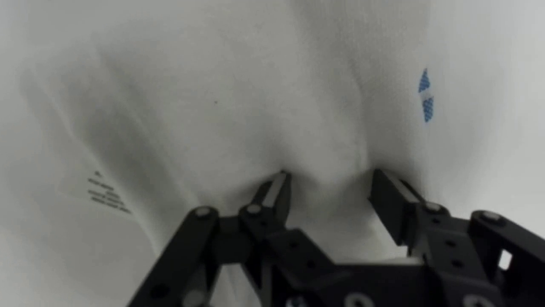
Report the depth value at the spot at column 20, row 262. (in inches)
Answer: It's 6.8 in away.
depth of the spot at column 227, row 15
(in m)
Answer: The spot at column 227, row 15 sits about 0.132 m away.
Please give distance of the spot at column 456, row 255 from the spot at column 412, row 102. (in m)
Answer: Close to 0.074 m.
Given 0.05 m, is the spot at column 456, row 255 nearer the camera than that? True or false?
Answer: False.
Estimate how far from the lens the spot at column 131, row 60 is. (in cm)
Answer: It's about 13.3 cm away.
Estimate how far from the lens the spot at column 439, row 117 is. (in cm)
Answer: 17.0 cm.
